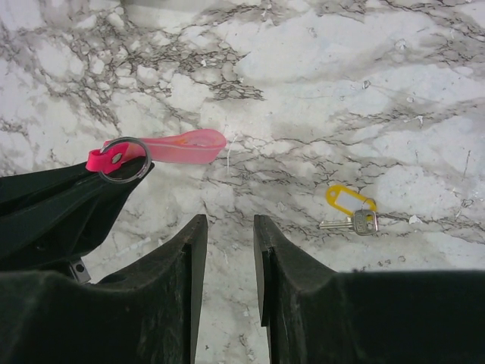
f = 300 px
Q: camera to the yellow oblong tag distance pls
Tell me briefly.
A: 0.287 metres from the camera.
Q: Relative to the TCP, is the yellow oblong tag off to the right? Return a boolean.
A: True
